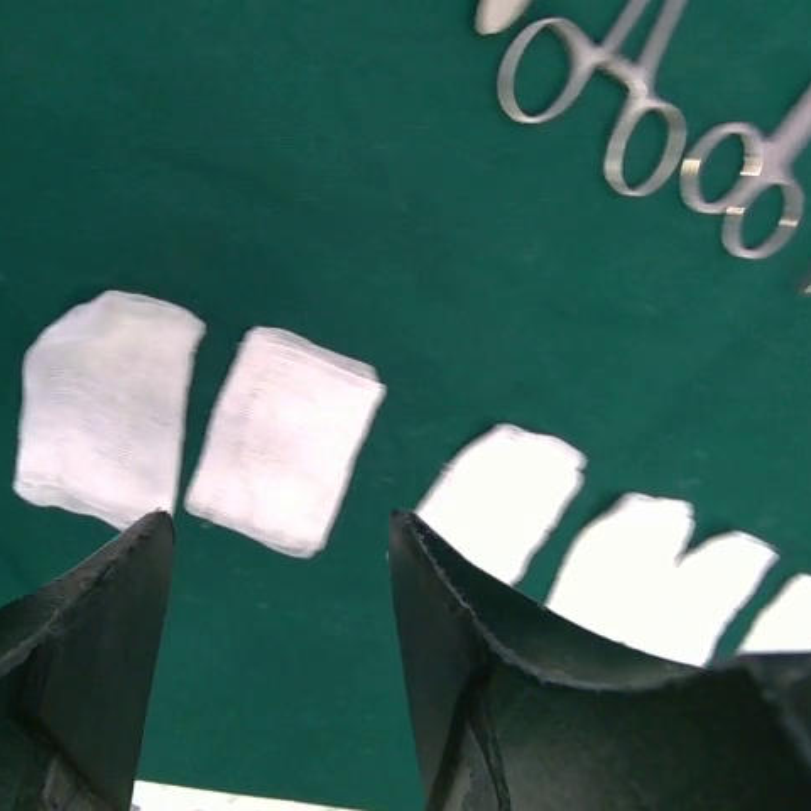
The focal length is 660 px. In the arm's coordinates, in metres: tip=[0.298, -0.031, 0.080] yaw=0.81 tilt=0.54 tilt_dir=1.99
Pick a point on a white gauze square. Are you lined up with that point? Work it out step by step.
White gauze square: pixel (294, 413)
Spot straight below the gripper: (245, 421)
Error right in the image ≈ 0.016 m
Error up in the image ≈ 0.002 m
Image right, in the arm's axes = (cos(yaw), sin(yaw)) = (cos(0.81), sin(0.81)) = (0.689, 0.724)
Image up, in the arm's axes = (-sin(yaw), cos(yaw)) = (-0.724, 0.689)
Move = error right * image right + error up * image up = 0.016 * (0.689, 0.724) + 0.002 * (-0.724, 0.689) = (0.010, 0.013) m
Target = tip + move = (0.298, -0.031) + (0.010, 0.013) = (0.308, -0.018) m
Length of the move = sqrt(0.010^2 + 0.013^2) = 0.016 m
Lined up (within 0.02 m)? 0.016 < 0.02, so yes
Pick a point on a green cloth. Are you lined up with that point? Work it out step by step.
Green cloth: pixel (313, 169)
Spot straight below the gripper: (245, 421)
Error right in the image ≈ 0.020 m
Error up in the image ≈ 0.074 m
Image right, in the arm's axes = (cos(yaw), sin(yaw)) = (cos(0.81), sin(0.81)) = (0.689, 0.724)
Image up, in the arm's axes = (-sin(yaw), cos(yaw)) = (-0.724, 0.689)
Move = error right * image right + error up * image up = 0.020 * (0.689, 0.724) + 0.074 * (-0.724, 0.689) = (-0.040, 0.065) m
Target = tip + move = (0.298, -0.031) + (-0.040, 0.065) = (0.258, 0.034) m
Length of the move = sqrt((-0.040)^2 + 0.065^2) = 0.076 m
Lined up (within 0.02 m)? 0.076 >= 0.02, so no
